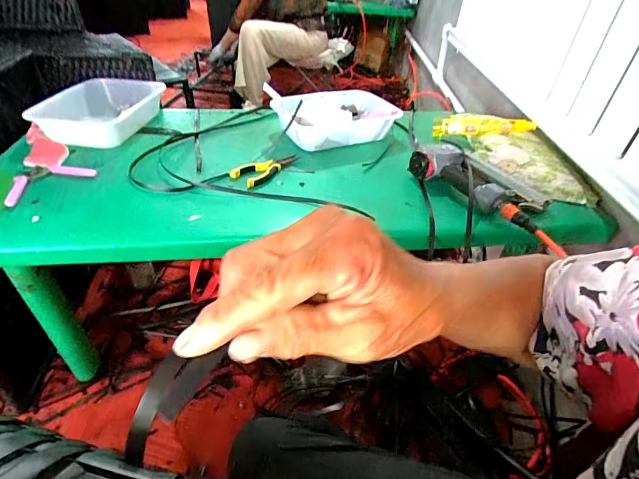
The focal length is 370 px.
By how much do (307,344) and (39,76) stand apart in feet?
3.726

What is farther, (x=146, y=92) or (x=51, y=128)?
(x=146, y=92)

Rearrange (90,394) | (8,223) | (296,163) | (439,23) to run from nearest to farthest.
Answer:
(8,223), (296,163), (90,394), (439,23)

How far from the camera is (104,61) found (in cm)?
95.7

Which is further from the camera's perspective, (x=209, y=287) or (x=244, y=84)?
(x=244, y=84)

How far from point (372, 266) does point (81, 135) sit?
35.66 inches

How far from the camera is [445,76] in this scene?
5.175 feet

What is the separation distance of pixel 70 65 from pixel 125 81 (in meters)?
0.136

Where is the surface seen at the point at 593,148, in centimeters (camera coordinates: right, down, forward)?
(54.2, -18.1, 73.8)

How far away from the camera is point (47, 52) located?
0.939 metres

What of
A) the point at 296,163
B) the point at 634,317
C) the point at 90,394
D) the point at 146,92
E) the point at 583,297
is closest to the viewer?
the point at 634,317

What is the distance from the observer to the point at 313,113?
819 mm

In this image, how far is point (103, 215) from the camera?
63.0cm

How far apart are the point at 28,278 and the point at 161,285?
491 millimetres

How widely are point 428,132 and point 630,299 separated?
2.764 ft

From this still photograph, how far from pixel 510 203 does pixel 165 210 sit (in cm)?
61.2

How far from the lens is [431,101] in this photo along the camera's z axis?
5.185ft

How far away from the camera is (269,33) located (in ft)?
6.112

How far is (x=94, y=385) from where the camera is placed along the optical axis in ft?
2.986

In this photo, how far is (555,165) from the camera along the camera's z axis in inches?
30.67

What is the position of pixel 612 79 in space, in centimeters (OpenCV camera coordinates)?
(52.9, -28.8, 67.3)

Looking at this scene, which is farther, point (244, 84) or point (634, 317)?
point (244, 84)

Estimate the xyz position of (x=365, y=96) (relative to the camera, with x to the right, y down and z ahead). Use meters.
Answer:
(0.118, -0.365, 0.954)
